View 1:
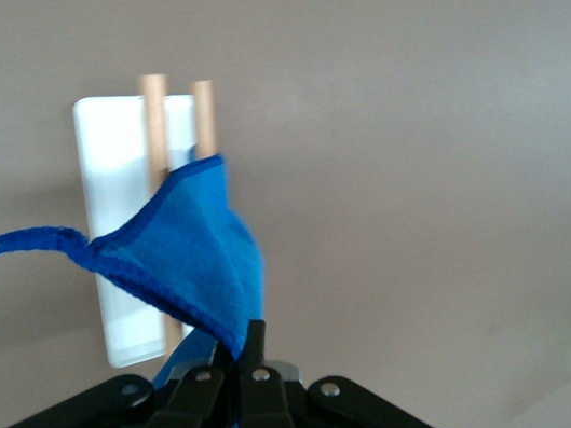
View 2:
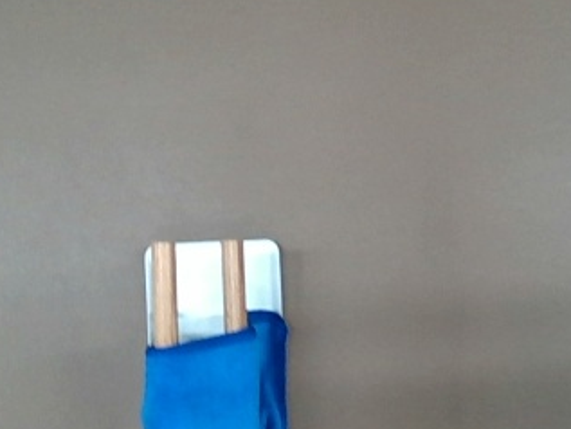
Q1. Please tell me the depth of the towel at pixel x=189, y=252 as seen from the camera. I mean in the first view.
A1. Looks like 144 millimetres.

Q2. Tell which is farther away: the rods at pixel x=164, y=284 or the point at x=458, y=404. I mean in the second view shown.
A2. The point at x=458, y=404 is farther.

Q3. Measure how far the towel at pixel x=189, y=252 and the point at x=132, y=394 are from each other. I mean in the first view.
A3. Approximately 50 millimetres.

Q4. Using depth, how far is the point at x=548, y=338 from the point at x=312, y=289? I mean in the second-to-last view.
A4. They're about 531 millimetres apart.

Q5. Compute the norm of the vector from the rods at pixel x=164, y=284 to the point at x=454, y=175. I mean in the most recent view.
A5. The distance is about 267 millimetres.

